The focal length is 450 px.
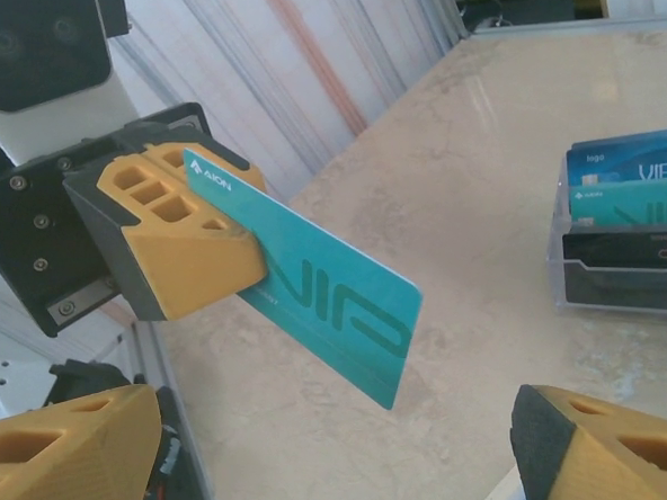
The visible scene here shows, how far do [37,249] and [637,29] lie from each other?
26.07 inches

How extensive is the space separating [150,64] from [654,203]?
0.625 metres

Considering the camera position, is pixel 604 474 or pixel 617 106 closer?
pixel 604 474

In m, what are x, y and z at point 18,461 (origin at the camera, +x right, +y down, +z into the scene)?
(-0.052, 0.035, 0.073)

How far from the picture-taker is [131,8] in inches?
23.31

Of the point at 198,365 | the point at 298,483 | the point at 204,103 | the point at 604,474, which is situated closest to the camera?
the point at 604,474

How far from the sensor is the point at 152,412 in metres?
0.093

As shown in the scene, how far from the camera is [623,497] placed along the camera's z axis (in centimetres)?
6.1

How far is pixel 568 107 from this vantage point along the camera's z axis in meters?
0.507

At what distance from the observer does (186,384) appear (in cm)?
55.5

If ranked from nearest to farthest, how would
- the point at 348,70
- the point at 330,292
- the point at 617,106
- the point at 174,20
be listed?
the point at 330,292 → the point at 617,106 → the point at 174,20 → the point at 348,70

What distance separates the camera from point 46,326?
17.2cm

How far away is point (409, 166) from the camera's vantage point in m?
0.606

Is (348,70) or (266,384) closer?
(266,384)

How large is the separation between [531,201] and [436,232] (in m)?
0.101

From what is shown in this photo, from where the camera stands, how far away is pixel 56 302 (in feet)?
0.564

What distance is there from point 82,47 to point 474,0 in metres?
3.157

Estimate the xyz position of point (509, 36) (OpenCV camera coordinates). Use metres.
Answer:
(0.279, -0.338, 0.694)

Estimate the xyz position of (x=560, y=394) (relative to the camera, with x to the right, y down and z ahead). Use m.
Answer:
(0.044, 0.028, 0.085)

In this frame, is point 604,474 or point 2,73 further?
point 2,73

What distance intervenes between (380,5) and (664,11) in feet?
1.351

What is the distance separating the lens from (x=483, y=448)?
316 mm

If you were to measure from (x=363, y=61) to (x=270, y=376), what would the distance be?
56.6 centimetres
